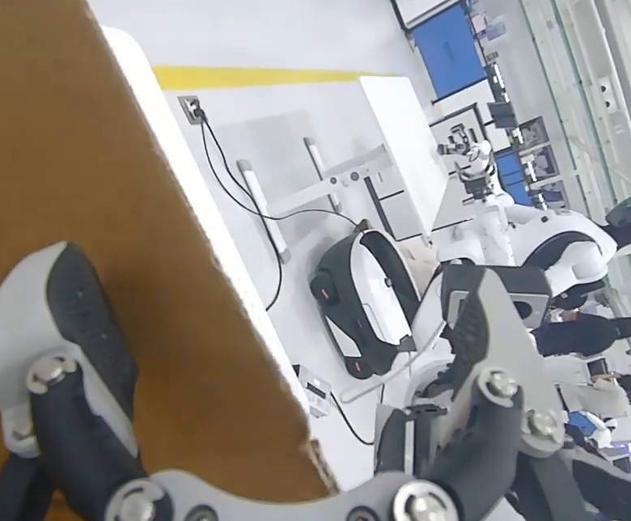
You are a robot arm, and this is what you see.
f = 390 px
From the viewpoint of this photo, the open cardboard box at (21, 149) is 0.4 ft away.
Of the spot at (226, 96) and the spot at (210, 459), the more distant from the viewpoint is the spot at (226, 96).
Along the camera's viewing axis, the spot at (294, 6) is 9.4 ft out.
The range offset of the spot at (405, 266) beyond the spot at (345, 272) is 1.2 ft.
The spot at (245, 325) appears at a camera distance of 0.4 ft.
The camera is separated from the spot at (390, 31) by 17.7 ft.
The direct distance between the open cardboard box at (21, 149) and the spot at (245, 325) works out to 0.3 ft.
